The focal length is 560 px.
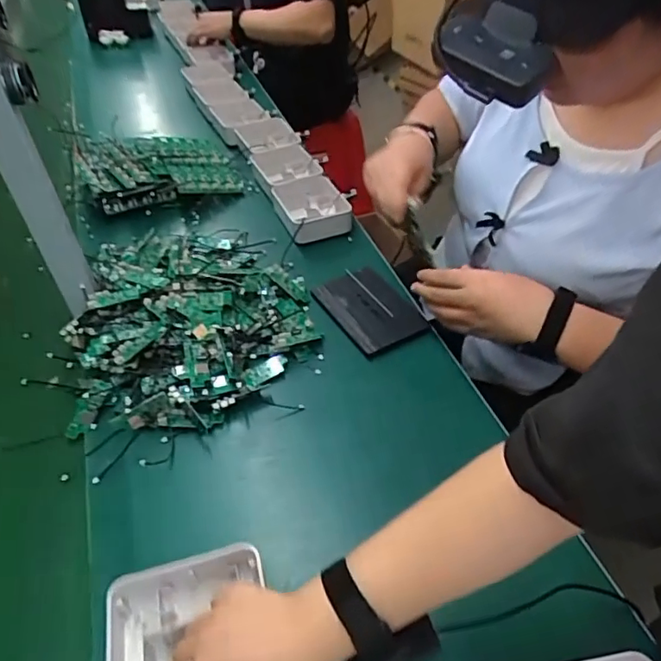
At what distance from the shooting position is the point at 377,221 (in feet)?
4.837

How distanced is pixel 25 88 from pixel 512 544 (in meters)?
0.617

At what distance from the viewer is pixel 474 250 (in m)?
0.765

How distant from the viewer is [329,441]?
613 mm

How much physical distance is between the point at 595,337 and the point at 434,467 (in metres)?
0.221

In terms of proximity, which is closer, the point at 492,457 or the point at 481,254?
the point at 492,457

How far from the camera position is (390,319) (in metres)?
0.728

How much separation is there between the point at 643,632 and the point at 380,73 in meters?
2.643

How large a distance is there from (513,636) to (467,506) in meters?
0.169

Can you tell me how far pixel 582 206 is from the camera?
0.622 meters

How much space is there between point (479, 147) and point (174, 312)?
17.44 inches

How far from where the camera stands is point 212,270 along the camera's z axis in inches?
29.91

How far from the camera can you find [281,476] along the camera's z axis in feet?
1.934

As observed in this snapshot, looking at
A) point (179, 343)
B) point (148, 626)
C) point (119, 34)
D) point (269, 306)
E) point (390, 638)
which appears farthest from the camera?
point (119, 34)

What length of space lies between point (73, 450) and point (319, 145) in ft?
3.987

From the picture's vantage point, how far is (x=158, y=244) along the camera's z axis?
782 millimetres

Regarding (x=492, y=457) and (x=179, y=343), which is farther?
(x=179, y=343)

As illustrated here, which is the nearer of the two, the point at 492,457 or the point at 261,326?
the point at 492,457

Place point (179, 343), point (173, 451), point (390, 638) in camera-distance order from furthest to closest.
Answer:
1. point (179, 343)
2. point (173, 451)
3. point (390, 638)

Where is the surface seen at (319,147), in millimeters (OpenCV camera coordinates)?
(-31, -526, 1611)

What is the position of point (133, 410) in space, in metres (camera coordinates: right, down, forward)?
(-0.218, 0.088, 0.620)

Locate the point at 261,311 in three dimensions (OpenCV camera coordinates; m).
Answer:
(-0.090, -0.026, 0.738)

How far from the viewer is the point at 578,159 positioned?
62.5cm
